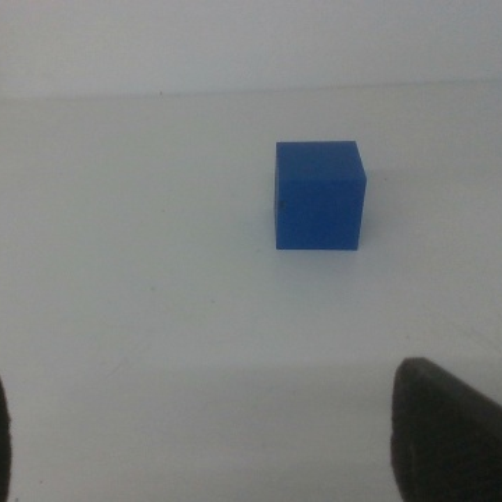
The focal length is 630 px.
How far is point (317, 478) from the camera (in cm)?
25.1
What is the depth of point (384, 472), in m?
0.25
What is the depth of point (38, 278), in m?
0.37
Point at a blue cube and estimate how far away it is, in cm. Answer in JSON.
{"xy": [320, 173], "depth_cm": 35.4}
